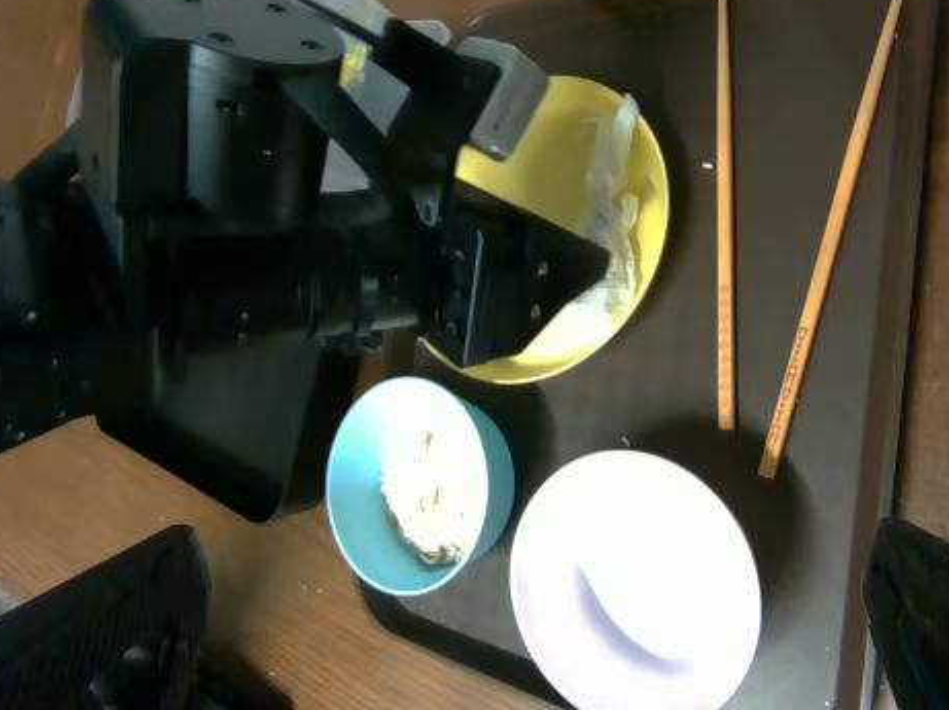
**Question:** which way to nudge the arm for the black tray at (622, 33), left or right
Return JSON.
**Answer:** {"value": "right"}

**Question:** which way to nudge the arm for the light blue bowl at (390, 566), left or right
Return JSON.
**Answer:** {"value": "left"}

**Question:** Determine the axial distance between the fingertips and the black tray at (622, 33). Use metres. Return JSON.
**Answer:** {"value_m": 0.363}

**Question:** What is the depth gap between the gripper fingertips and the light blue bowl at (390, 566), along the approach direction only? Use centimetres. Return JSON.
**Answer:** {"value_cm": 23.1}

